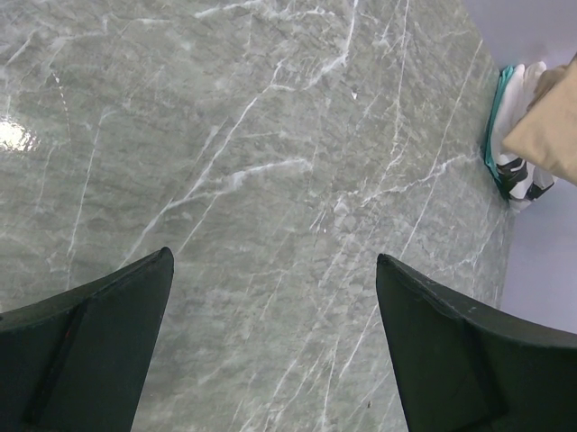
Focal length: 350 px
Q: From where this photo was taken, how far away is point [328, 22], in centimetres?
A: 36.7
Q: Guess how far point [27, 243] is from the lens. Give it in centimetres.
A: 20.9
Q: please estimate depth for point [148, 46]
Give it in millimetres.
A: 249
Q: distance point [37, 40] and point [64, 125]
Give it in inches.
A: 2.0
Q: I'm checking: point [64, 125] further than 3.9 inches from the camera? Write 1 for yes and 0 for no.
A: 1
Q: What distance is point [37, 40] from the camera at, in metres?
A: 0.207
